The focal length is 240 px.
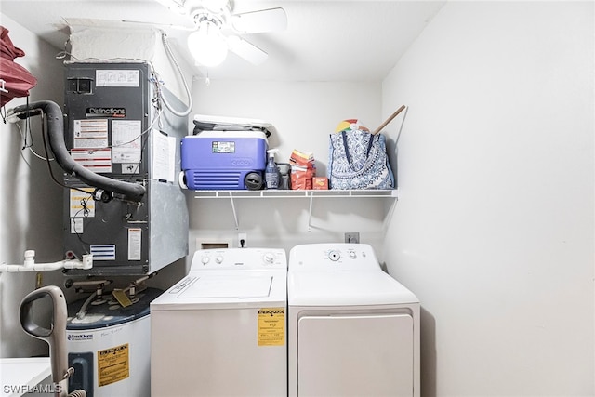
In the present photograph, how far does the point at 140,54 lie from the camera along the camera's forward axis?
55.0 inches

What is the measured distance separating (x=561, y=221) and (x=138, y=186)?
1761 millimetres

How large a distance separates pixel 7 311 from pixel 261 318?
142 centimetres

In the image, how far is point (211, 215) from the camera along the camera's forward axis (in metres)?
2.00

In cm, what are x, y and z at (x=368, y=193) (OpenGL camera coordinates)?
(59, 4, -197)

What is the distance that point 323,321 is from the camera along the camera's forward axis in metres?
1.24

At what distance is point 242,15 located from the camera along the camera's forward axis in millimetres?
1104

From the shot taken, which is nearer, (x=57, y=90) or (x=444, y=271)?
(x=444, y=271)

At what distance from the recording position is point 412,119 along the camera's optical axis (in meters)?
1.57

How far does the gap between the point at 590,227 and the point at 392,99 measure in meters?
1.50

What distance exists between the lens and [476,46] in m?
1.03

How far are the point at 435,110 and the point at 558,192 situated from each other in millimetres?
765

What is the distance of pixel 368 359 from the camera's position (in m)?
1.23

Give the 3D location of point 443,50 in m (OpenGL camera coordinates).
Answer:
(0.77, 0.78, -1.24)

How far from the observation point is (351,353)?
4.04ft

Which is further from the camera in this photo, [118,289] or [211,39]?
[118,289]

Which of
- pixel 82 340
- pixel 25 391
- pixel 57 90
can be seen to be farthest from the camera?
pixel 57 90

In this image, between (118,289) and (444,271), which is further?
(118,289)

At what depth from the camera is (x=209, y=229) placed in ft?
6.52

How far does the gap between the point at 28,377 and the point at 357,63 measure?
2529 mm

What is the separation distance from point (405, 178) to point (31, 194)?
241 centimetres

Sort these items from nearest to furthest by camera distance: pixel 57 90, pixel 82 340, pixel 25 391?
pixel 25 391
pixel 82 340
pixel 57 90

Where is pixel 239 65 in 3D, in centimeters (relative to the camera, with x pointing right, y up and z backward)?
(-44, 102, -180)
